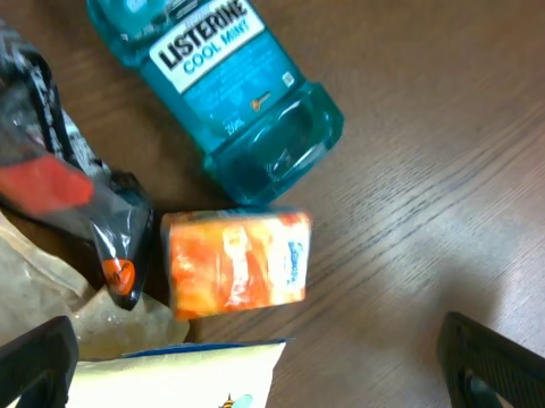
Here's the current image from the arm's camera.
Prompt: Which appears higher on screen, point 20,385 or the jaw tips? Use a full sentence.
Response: In the picture, the jaw tips appear higher than point 20,385.

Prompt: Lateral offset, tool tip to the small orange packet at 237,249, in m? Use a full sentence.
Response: The lateral shift required before the jaws line up with the small orange packet at 237,249 is 0.011 m left.

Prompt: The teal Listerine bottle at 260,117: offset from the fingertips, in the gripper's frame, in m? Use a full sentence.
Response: Measured from the fingertips in the gripper frame, the teal Listerine bottle at 260,117 lies 0.001 m right, 0.030 m up and 0.115 m forward.

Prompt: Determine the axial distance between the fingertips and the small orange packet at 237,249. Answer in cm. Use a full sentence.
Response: Looking down the gripper's axis, the fingertips are behind the small orange packet at 237,249 by 9.1 cm.

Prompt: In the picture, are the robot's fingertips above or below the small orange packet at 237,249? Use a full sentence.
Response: In the picture, the robot's fingertips are below the small orange packet at 237,249.

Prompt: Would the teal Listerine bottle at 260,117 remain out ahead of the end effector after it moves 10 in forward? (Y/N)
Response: N.

